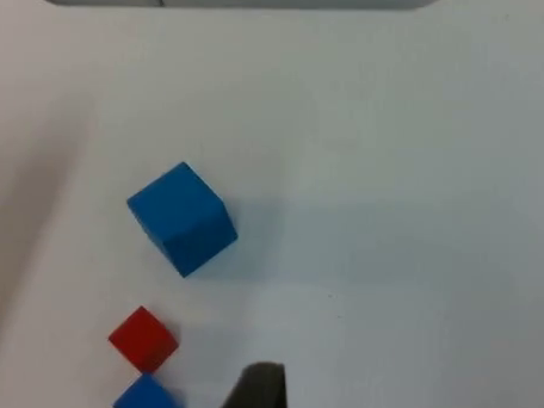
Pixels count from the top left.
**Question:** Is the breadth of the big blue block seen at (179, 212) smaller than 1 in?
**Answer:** no

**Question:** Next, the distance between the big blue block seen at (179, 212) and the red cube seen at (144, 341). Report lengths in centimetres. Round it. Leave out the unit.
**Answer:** 9

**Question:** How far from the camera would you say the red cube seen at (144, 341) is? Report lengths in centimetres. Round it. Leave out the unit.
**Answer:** 47

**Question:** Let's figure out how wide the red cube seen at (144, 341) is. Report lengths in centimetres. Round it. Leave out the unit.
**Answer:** 4

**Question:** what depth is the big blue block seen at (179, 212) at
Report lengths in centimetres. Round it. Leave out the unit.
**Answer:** 49

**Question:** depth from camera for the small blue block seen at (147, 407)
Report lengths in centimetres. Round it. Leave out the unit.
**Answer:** 44

